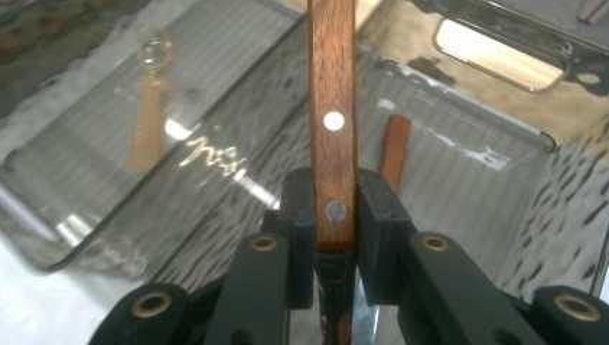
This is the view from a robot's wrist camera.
Find the distance between the spot at pixel (x=426, y=71) and the wooden-handled knife at (x=332, y=121).
20.9cm.
What's the distance from my viewpoint to the spot at pixel (x=400, y=107)?
25.2cm.
Taking depth into account, what's the distance between the spot at pixel (x=64, y=111) and the spot at pixel (x=523, y=234)?
35.0cm.
Camera distance of the spot at pixel (x=426, y=71)?
25.9cm.
